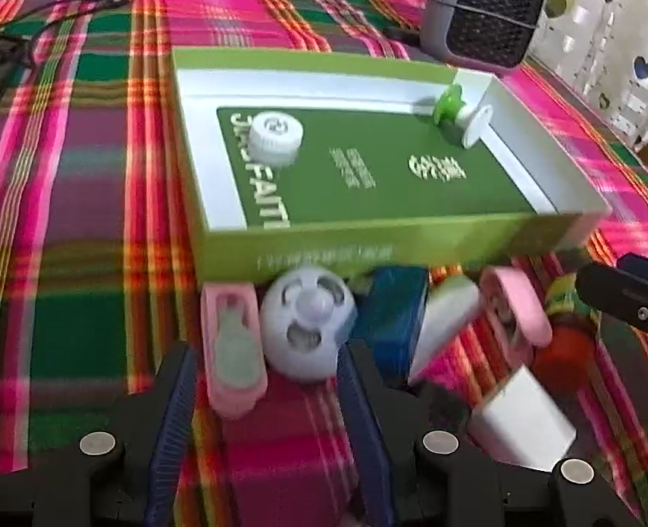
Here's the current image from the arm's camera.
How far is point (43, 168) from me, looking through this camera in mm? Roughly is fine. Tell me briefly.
198mm from the camera.
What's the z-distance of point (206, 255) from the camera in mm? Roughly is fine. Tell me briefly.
Roughly 163mm.
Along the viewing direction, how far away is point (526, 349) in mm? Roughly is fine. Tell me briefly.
192mm from the camera.
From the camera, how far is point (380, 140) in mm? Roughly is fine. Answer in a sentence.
The depth is 279mm.
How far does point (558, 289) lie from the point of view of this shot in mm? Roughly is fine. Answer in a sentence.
That's 207mm.
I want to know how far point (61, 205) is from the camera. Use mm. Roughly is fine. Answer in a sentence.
The depth is 187mm.
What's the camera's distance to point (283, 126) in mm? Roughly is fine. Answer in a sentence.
The camera is 231mm from point (283, 126).
